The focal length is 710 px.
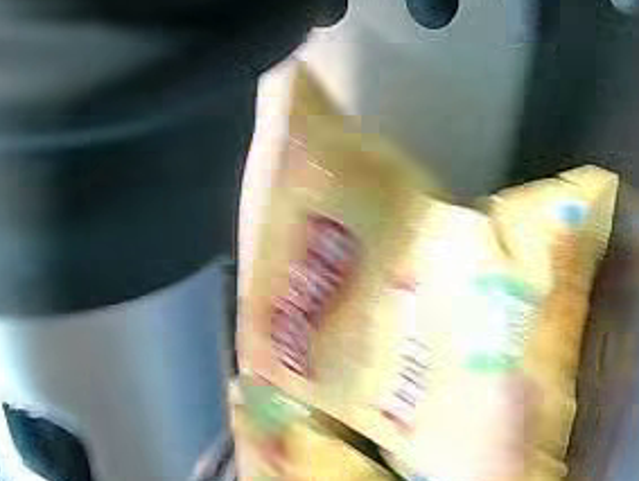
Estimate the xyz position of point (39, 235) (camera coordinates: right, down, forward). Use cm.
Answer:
(-2.3, -0.1, 6.2)

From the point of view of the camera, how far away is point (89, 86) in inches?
2.12

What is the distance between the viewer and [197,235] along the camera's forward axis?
0.228 feet

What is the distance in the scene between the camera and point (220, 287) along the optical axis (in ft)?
0.252

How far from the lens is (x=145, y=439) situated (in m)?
0.078

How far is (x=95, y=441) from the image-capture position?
77mm

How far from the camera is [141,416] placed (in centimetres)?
7.7

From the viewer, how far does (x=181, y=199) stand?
0.066m

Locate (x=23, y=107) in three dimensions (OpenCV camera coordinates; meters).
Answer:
(-0.021, -0.010, 0.054)

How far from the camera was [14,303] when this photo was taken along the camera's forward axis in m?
0.067

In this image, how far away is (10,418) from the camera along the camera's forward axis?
3.00 inches
